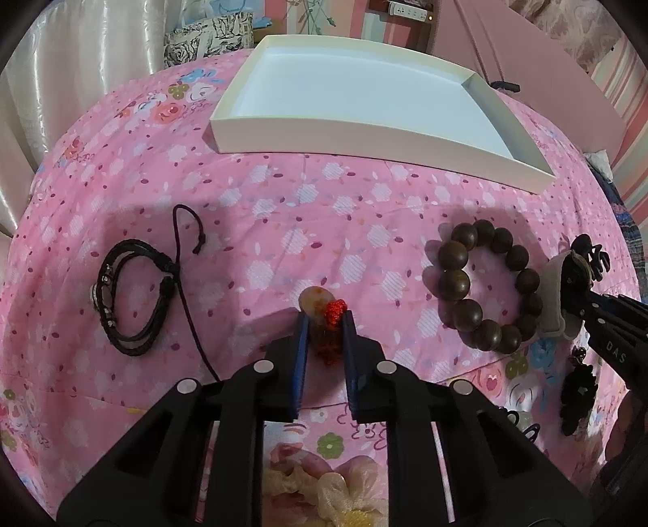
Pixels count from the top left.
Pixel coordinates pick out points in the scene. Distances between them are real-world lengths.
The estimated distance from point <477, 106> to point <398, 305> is thirty-four centimetres.
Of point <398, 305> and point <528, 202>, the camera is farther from point <528, 202>.
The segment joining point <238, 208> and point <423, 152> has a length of fourteen centimetres.
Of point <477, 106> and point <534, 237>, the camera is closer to point <534, 237>.
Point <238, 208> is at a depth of fifteen centimetres.
